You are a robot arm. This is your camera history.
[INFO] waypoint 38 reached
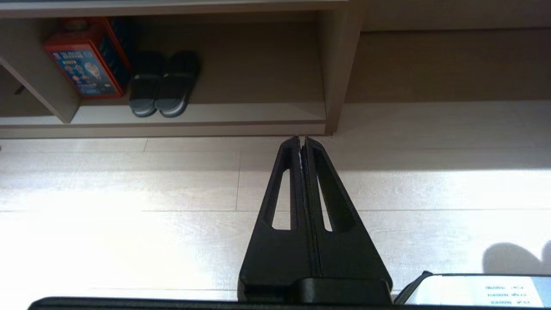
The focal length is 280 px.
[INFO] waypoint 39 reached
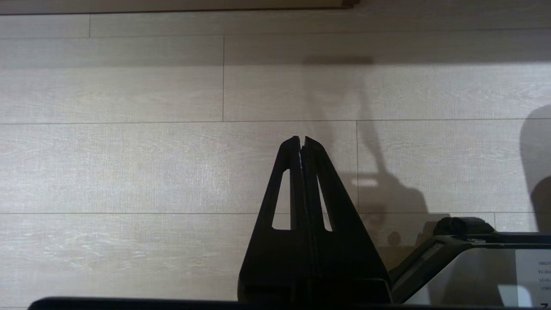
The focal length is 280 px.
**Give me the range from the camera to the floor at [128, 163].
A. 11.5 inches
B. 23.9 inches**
B

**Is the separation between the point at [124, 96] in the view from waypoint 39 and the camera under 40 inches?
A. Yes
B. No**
A

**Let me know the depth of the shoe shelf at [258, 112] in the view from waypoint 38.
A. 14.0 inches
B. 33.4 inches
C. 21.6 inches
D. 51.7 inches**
B

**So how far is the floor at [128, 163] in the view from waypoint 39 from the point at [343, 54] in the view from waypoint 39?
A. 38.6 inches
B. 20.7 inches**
B

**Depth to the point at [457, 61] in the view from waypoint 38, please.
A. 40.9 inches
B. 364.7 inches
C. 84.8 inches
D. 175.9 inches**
A

